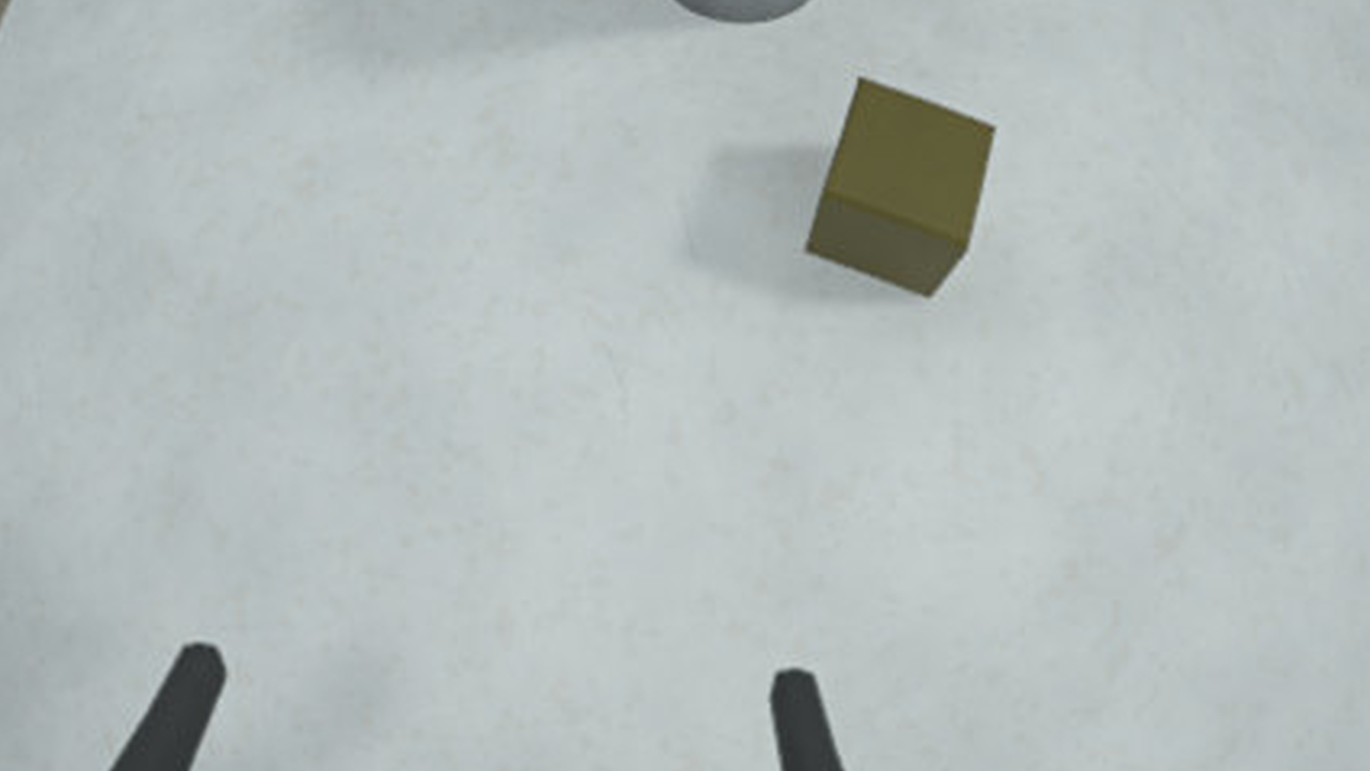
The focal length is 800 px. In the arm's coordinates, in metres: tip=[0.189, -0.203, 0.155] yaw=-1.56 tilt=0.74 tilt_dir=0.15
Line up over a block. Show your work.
Block: at (900, 188)
Where the gripper would land, going straight down: (584, 632)
Gap right in the image: about 0.075 m
Gap up in the image: about 0.098 m
Image right, in the arm's axes = (cos(yaw), sin(yaw)) = (cos(-1.56), sin(-1.56)) = (0.011, -1.000)
Image up, in the arm's axes = (-sin(yaw), cos(yaw)) = (1.000, 0.011)
Move = gap right * image right + gap up * image up = 0.075 * (0.011, -1.000) + 0.098 * (1.000, 0.011) = (0.099, -0.074) m
New position = tip + move = (0.189, -0.203) + (0.099, -0.074) = (0.288, -0.277) m
Length of the move = sqrt(0.099^2 + (-0.074)^2) = 0.124 m
Lined up before moving (within 0.02 m)? 0.124 >= 0.02, so no
